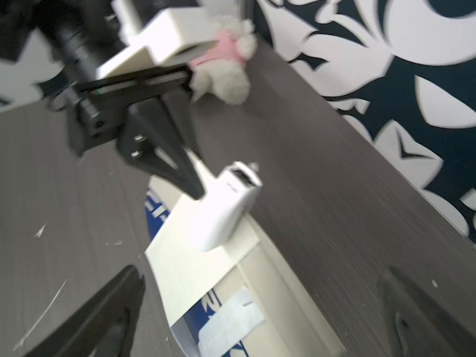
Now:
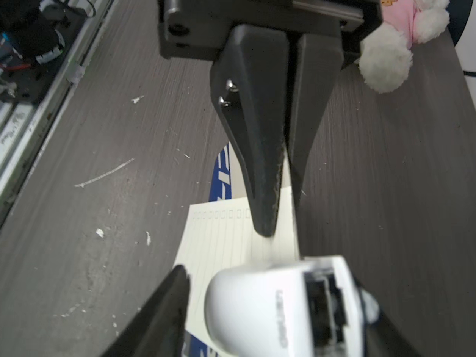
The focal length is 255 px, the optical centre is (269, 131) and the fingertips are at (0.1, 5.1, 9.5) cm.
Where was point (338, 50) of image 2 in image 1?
[183, 92]
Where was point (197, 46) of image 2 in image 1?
[108, 130]
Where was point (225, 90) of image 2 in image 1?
[137, 143]
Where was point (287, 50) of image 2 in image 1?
[159, 104]
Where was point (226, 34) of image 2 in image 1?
[123, 114]
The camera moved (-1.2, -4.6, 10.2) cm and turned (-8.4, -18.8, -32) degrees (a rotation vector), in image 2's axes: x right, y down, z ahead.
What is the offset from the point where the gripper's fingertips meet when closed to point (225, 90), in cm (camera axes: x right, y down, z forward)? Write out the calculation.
In image 1: (137, 143)
Lens distortion: small, but non-square pixels can throw off triangulation
Estimated depth ≈ 12.3 cm
Right of the camera ≈ -2.1 cm
Down from the camera ≈ -1.8 cm
From the fingertips = (right, down, depth) − fingertips = (-2.1, -1.8, 12.3) − (0.1, 5.1, 9.5) = (-2.2, -6.9, 2.8) cm
Between the fingers? no
